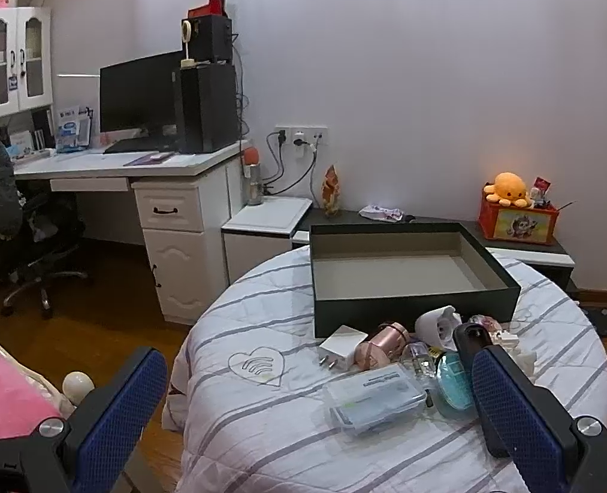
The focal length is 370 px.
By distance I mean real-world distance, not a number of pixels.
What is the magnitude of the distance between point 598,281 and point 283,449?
6.736ft

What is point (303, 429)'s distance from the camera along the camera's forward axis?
32.1 cm

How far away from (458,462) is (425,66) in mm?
1535

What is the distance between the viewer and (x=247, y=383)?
14.87 inches

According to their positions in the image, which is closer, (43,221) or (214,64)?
(214,64)

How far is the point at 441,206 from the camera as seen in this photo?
1.639m

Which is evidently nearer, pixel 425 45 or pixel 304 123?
pixel 425 45

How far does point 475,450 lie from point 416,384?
9.1cm

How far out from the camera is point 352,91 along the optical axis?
1522 mm

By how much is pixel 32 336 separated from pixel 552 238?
2533 mm

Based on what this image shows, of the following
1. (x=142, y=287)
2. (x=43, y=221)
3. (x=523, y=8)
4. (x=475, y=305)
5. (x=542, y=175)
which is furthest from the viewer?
(x=142, y=287)

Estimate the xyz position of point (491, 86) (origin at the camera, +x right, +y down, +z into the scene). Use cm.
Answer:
(81.6, -69.8, 135.1)

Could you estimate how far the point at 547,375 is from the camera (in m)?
0.348

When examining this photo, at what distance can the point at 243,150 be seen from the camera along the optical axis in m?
1.637

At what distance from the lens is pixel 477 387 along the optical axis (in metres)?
0.101

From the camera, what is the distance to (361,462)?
0.284m

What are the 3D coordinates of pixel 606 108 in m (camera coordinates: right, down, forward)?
(1.420, -0.650, 1.206)

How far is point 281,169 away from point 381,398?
152.7cm

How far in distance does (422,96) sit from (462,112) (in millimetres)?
193

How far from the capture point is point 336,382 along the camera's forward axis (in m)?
0.338

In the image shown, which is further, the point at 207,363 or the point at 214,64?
the point at 214,64

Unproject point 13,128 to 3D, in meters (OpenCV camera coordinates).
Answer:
(-1.916, -0.762, 1.777)

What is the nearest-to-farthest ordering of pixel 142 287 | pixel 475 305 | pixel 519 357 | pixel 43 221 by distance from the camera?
pixel 519 357 < pixel 475 305 < pixel 43 221 < pixel 142 287
